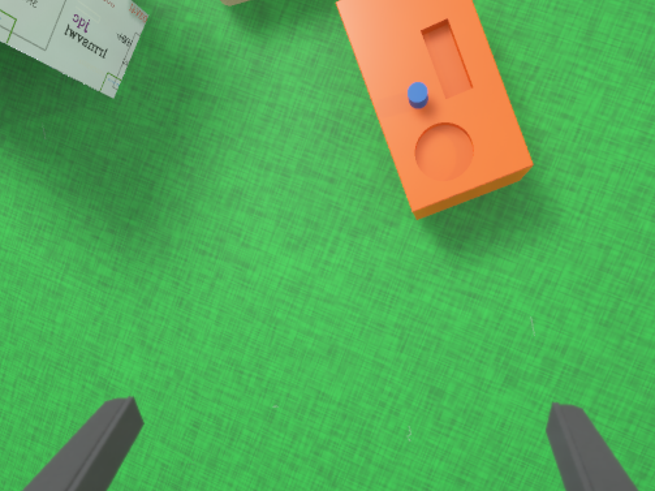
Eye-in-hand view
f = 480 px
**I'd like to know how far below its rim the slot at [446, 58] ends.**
0.7 centimeters

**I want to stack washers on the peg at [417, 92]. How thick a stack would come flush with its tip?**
1.1 centimeters

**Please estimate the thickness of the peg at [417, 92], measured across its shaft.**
1.1 centimeters

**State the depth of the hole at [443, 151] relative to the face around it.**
0.5 centimeters

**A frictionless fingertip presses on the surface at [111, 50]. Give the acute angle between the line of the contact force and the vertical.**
90 degrees

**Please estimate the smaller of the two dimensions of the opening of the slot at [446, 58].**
1.6 centimeters

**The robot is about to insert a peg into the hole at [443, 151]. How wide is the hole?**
3.2 centimeters

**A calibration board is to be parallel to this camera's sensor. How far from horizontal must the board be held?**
14 degrees

